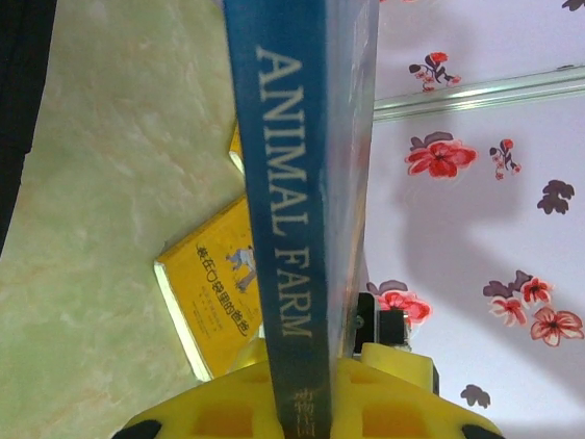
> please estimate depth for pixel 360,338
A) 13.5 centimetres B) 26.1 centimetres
B)
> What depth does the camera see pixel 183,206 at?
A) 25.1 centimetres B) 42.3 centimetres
B)
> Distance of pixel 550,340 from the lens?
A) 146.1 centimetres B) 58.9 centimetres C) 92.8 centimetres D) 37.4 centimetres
B)
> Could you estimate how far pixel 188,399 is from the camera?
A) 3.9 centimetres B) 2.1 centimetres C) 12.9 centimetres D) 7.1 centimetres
D)
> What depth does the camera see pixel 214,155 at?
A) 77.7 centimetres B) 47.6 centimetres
B)
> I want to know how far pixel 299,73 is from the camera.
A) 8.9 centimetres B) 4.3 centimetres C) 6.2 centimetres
B)
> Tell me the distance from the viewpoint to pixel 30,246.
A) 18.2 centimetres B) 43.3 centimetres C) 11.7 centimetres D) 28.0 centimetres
D)
